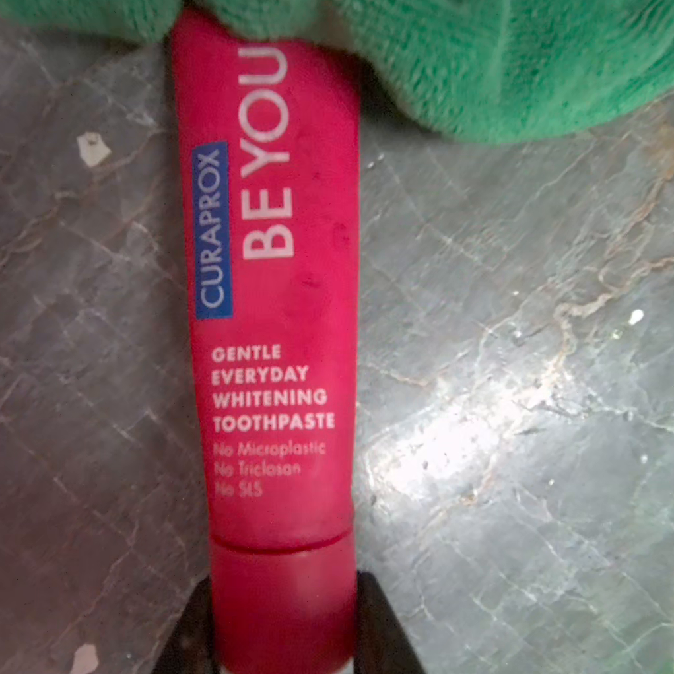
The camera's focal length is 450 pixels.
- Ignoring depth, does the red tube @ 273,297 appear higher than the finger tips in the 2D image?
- Yes.
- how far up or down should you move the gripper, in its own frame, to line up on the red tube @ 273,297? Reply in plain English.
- Looks like 6 cm up.
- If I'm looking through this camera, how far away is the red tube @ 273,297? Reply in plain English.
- About 8 cm.
